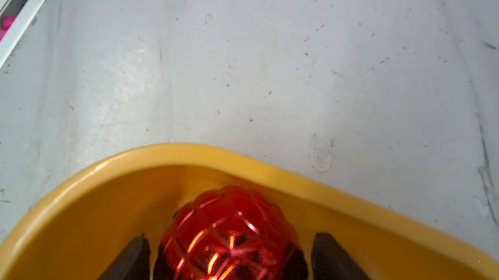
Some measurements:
From what the wrist cam shows, up or down to be dead-on the yellow tray at 88,185? Answer in a sentence.

In the wrist camera image, pointing straight at the yellow tray at 88,185 requires the gripper to move up.

Relative to the gripper, how far over to the left or right is the yellow tray at 88,185 in centimetres? Answer in a sentence.

To be in line with the yellow tray at 88,185, the fingertips should slide 3.7 cm left.

Give the straight-line distance between the red ornament at 229,268 and the tool tip. (Unit: centimetres) Answer in a sentence.

The separation between the fingertips and the red ornament at 229,268 measures 2.3 cm.

